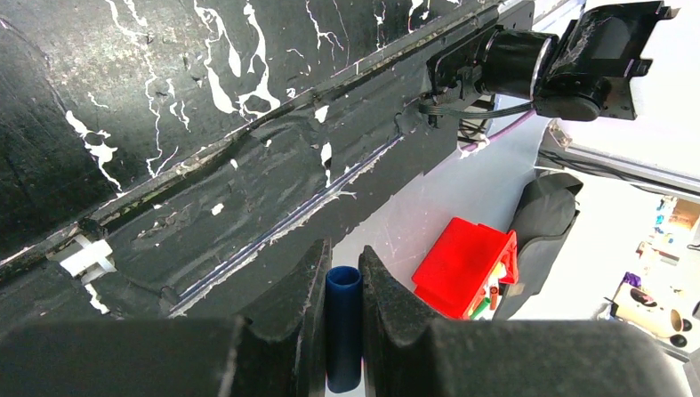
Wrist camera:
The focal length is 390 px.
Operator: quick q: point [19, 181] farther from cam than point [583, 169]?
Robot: No.
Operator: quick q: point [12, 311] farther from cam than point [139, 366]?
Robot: Yes.
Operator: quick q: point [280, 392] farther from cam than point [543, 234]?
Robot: No.
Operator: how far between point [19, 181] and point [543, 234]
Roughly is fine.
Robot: 68 centimetres.
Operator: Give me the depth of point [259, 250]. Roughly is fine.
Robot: 26 centimetres.
